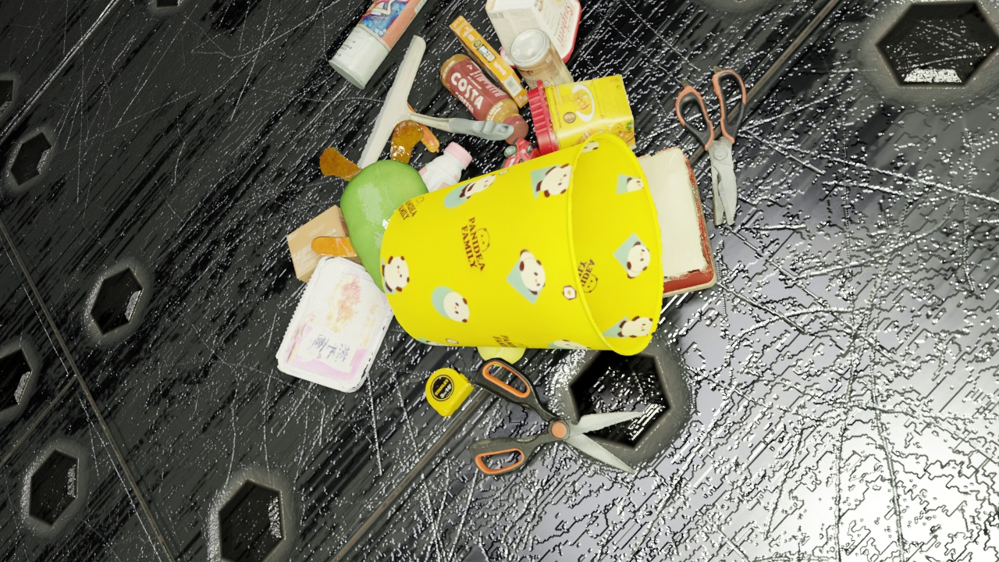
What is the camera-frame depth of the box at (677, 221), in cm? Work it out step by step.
Edges: (663, 149), (692, 291)
True size across the view ≈ 17.6 cm
Size in the image = √((692 − 663)² + (291 − 149)²) = 145 px
Focal length ≈ 720 px
Distance from the camera = focal length × true size / size in the image = 720 × 17.6 / 145 = 87.4 cm
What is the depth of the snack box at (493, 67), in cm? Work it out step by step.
Edges: (453, 21), (527, 102)
True size across the view ≈ 16.3 cm
Size in the image = √((527 − 453)² + (102 − 21)²) = 110 px
Distance from the camera = focal length × true size / size in the image = 720 × 16.3 / 110 = 106.7 cm
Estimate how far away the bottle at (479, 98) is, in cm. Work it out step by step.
Edges: (445, 61), (524, 138)
True size across the view ≈ 16.3 cm
Size in the image = √((524 − 445)² + (138 − 61)²) = 110 px
Distance from the camera = focal length × true size / size in the image = 720 × 16.3 / 110 = 106.7 cm
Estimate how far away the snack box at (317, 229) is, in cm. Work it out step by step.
Edges: (292, 262), (346, 227)
True size across the view ≈ 9.6 cm
Size in the image = √((346 − 292)² + (262 − 227)²) = 64 px
Distance from the camera = focal length × true size / size in the image = 720 × 9.6 / 64 = 108.0 cm
